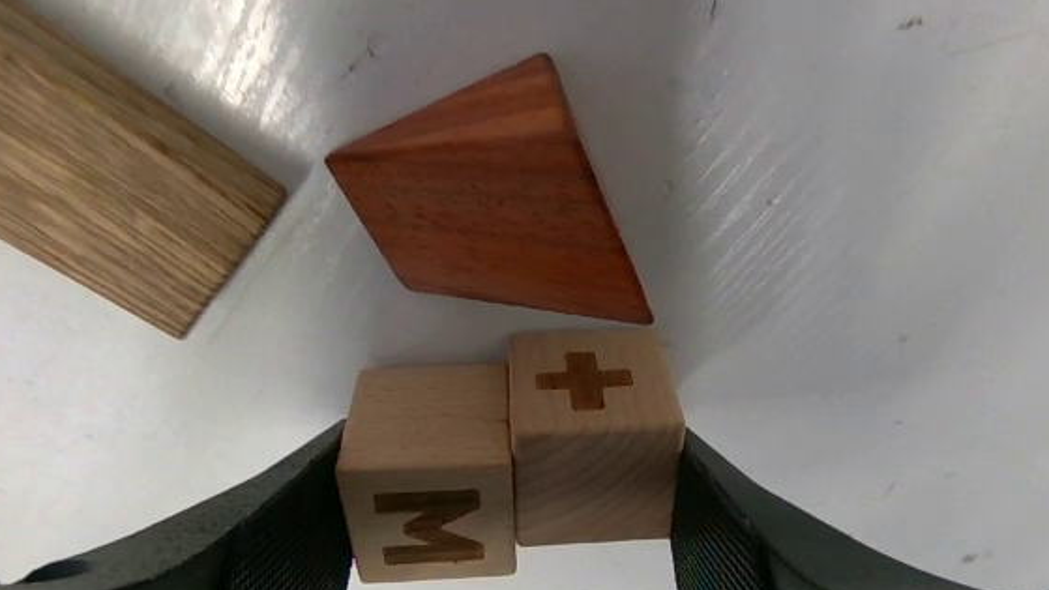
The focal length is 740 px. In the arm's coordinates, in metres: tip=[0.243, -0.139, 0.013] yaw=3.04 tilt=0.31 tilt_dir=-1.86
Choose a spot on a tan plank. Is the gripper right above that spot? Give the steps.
Tan plank: at (73, 165)
Spot straight below the gripper: (515, 436)
Gap right in the picture: about -0.064 m
Gap up in the picture: about 0.060 m
Picture right, in the arm's axes = (cos(yaw), sin(yaw)) = (cos(3.04), sin(3.04)) = (-0.995, 0.101)
Picture up, in the arm's axes = (-sin(yaw), cos(yaw)) = (-0.101, -0.995)
Move = gap right * picture right + gap up * picture up = -0.064 * (-0.995, 0.101) + 0.060 * (-0.101, -0.995) = (0.058, -0.066) m
Target = tip + move = (0.243, -0.139) + (0.058, -0.066) = (0.301, -0.205) m
Distance to move = sqrt(0.058^2 + (-0.066)^2) = 0.088 m
Lined up (within 0.02 m)? 0.088 >= 0.02, so no
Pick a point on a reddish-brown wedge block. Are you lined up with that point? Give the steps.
Reddish-brown wedge block: at (474, 193)
Spot straight below the gripper: (515, 436)
Gap right in the picture: about -0.005 m
Gap up in the picture: about 0.059 m
Picture right, in the arm's axes = (cos(yaw), sin(yaw)) = (cos(3.04), sin(3.04)) = (-0.995, 0.101)
Picture up, in the arm's axes = (-sin(yaw), cos(yaw)) = (-0.101, -0.995)
Move = gap right * picture right + gap up * picture up = -0.005 * (-0.995, 0.101) + 0.059 * (-0.101, -0.995) = (-0.001, -0.059) m
Target = tip + move = (0.243, -0.139) + (-0.001, -0.059) = (0.242, -0.198) m
Distance to move = sqrt((-0.001)^2 + (-0.059)^2) = 0.059 m
Lined up (within 0.02 m)? 0.059 >= 0.02, so no
